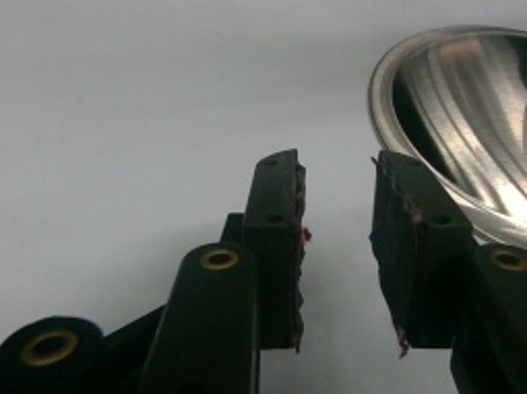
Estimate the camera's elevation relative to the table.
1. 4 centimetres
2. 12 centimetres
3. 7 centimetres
2
